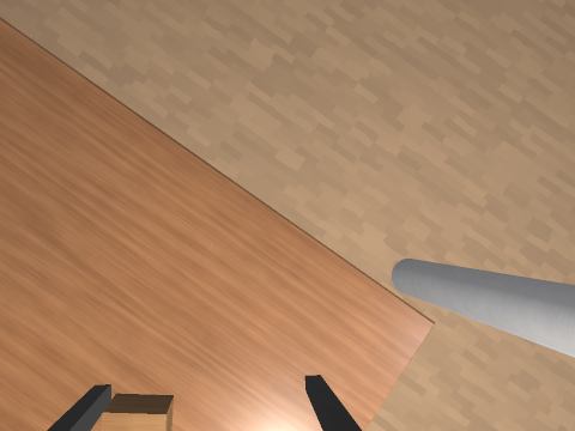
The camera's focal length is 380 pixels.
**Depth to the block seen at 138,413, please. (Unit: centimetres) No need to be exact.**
28 cm

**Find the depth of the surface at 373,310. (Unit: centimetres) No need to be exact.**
35 cm

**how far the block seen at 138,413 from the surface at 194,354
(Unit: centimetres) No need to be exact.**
6 cm

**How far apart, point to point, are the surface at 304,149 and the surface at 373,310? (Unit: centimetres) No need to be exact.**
67 cm

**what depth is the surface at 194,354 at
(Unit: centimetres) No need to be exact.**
32 cm

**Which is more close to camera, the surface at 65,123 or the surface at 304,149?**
the surface at 65,123

